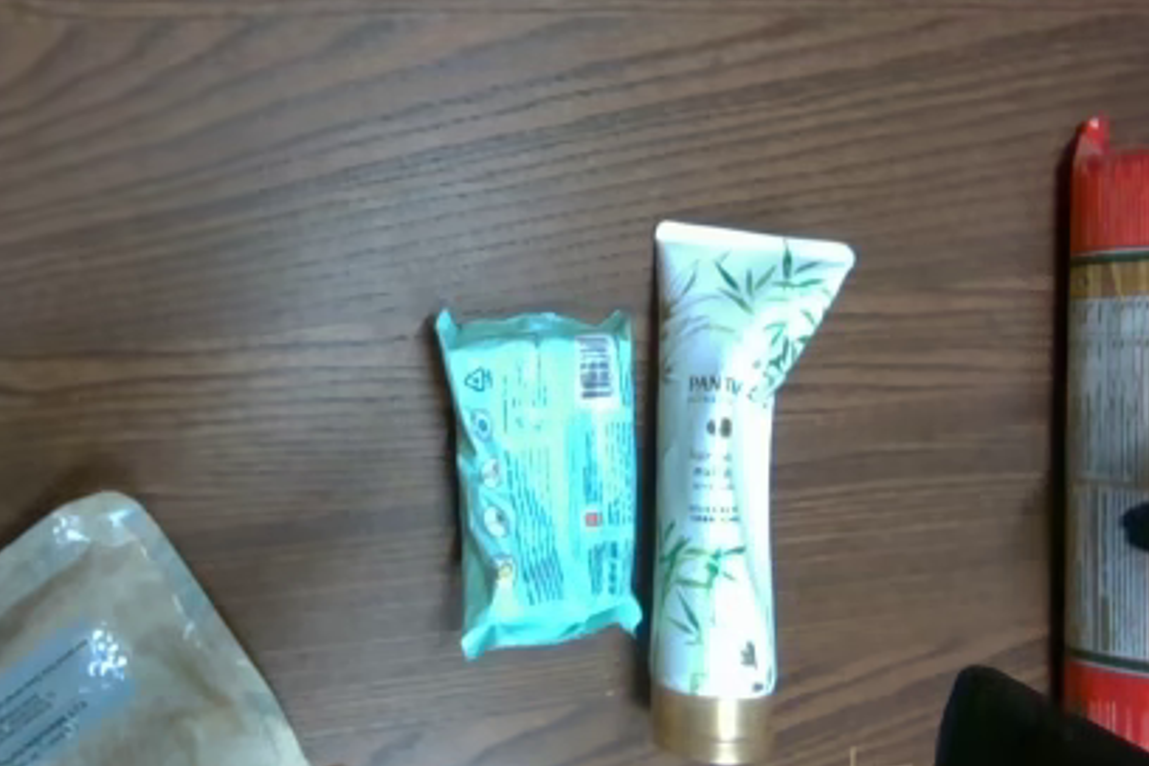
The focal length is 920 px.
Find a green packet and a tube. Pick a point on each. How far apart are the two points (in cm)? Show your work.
Green packet: pixel (536, 364), depth ≈ 34.6 cm
Tube: pixel (750, 283), depth ≈ 36.0 cm
Offset in the image plane ≈ 9.2 cm
Depth offset = 36.0 − 34.6 = 1.4 cm
Total distance = √(offset in the image plane² + depth offset²) = √(9.2² + 1.4²) = 9.3 cm
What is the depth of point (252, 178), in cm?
34.8
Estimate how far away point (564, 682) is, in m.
0.380
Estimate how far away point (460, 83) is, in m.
0.363
